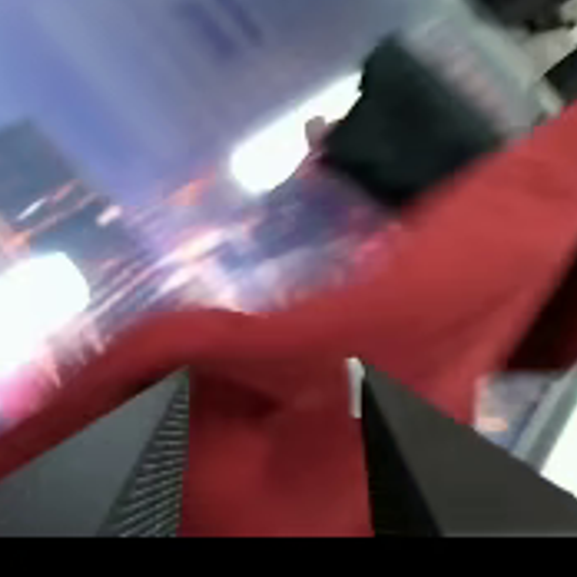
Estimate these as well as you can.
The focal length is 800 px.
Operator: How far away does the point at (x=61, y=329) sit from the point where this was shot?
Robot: 54 cm
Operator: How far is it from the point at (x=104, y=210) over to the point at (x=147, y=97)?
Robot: 12 cm
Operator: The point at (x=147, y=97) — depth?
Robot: 67 cm
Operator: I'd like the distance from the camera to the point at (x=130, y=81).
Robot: 67 cm
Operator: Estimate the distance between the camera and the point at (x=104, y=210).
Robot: 60 cm
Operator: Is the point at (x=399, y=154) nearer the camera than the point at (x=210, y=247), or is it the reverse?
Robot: The point at (x=210, y=247)
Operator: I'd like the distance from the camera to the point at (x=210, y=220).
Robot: 65 cm
